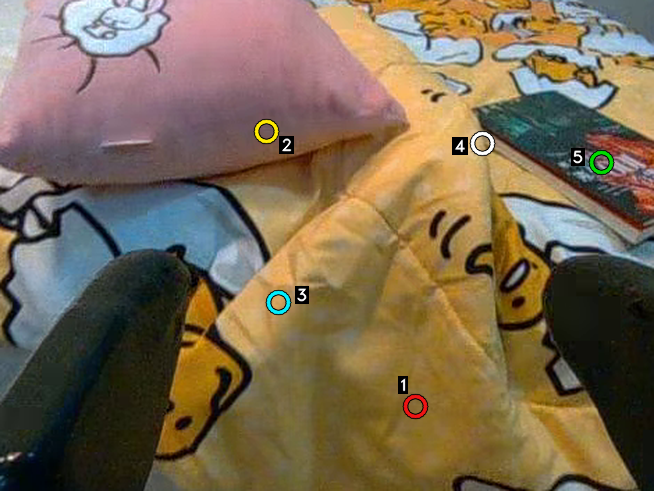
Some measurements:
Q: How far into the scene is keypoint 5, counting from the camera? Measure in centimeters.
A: 49.1
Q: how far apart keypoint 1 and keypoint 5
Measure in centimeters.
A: 27.5
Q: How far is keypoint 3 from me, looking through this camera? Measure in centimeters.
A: 36.5
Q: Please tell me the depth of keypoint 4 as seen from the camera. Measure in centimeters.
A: 39.5
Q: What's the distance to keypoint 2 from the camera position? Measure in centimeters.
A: 38.0
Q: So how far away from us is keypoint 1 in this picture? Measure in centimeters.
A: 39.3
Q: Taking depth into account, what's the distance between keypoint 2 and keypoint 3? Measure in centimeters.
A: 11.5
